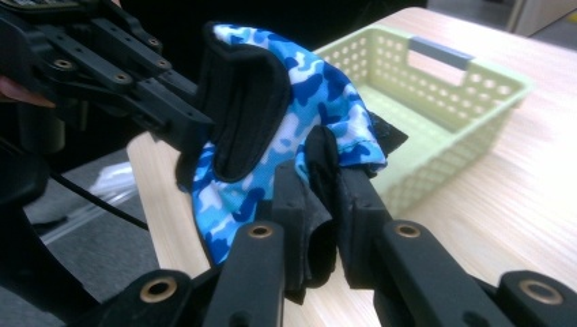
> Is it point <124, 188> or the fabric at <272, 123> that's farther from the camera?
Farther: point <124, 188>
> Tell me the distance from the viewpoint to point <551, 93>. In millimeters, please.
Looks like 356 mm.
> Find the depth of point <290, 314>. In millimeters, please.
Close to 248 mm.
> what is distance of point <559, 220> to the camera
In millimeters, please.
256 mm.
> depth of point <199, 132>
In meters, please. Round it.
Roughly 0.15 m from the viewpoint.
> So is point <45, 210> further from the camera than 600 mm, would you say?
Yes
